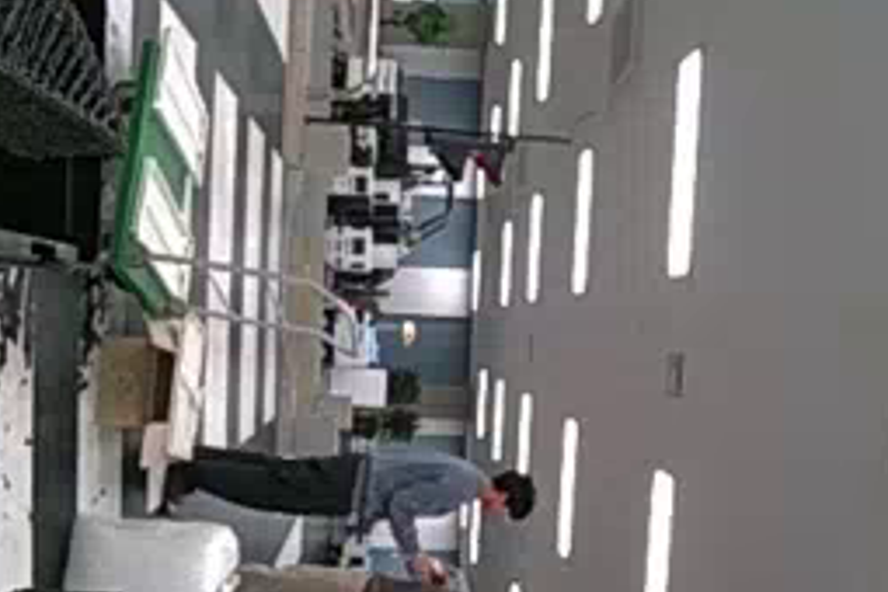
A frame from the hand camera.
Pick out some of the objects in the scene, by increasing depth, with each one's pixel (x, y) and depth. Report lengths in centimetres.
- cardboard box: [137, 377], 276.5 cm
- green potted plant: [430, 26], 1268.7 cm
- green potted plant: [402, 388], 1295.2 cm
- green potted plant: [398, 426], 1298.1 cm

